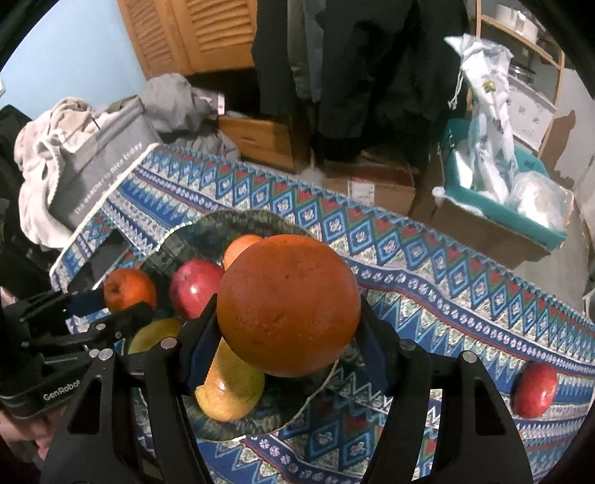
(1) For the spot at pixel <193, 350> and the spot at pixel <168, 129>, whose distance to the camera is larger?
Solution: The spot at pixel <168, 129>
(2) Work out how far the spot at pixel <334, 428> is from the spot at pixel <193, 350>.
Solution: 15.9 cm
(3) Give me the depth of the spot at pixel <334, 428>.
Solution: 14.4 cm
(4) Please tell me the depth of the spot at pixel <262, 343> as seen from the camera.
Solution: 8.0 cm
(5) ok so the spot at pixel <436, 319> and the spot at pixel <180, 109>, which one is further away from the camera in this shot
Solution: The spot at pixel <180, 109>
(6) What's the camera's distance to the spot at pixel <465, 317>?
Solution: 18.8 cm
